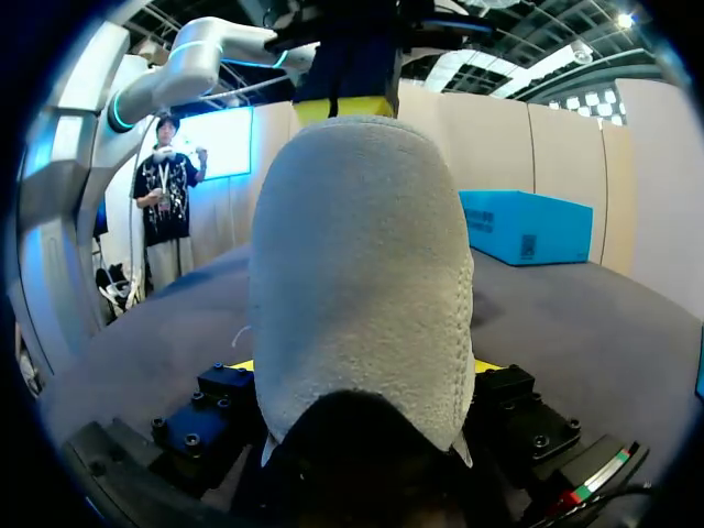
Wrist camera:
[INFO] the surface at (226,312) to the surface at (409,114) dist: 183 cm
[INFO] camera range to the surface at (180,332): 18 cm
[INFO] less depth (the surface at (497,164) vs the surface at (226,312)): The surface at (226,312)
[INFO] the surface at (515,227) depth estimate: 36 cm
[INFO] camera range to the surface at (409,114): 147 cm
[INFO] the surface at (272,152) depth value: 168 cm
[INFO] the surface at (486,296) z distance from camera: 26 cm
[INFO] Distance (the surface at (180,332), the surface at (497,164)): 209 cm
